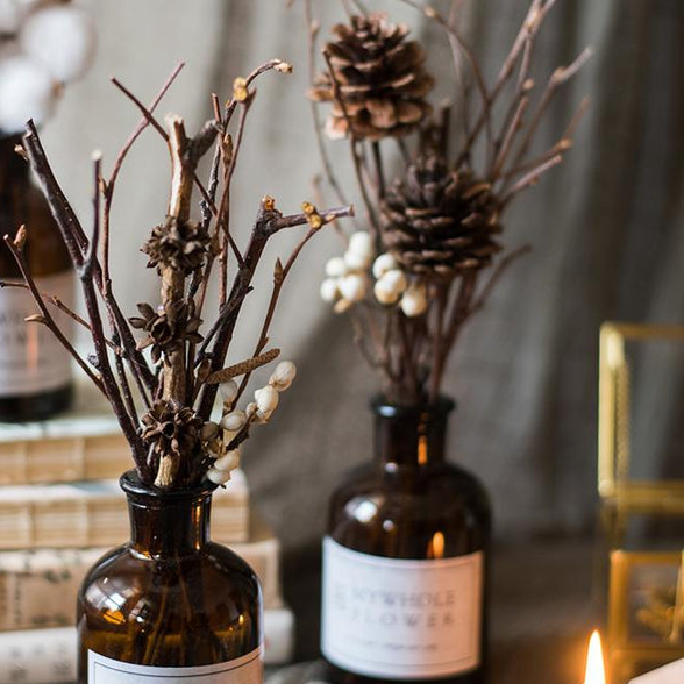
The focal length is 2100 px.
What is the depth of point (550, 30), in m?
1.074
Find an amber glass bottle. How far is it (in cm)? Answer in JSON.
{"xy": [169, 668], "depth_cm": 76.0}
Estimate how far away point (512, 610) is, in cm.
103.3
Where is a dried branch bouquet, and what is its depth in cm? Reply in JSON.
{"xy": [178, 332], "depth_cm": 73.5}
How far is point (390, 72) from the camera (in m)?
0.819
